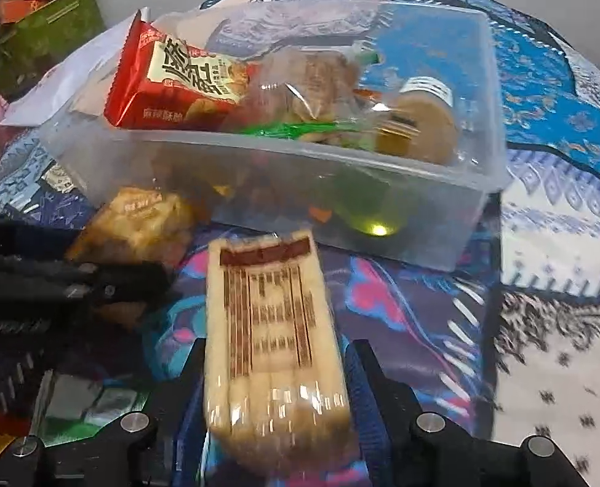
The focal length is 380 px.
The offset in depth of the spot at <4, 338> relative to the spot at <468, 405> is -1.8 inches.
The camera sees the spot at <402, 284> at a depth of 6.7 inches.
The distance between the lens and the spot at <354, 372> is 3.7 inches.
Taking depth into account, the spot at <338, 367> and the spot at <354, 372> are 0.4 inches apart.
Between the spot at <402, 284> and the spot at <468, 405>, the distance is 2.5 inches.
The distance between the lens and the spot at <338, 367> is 3.5 inches.
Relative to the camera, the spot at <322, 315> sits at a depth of 4.0 inches.
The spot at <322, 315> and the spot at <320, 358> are 0.6 inches apart.
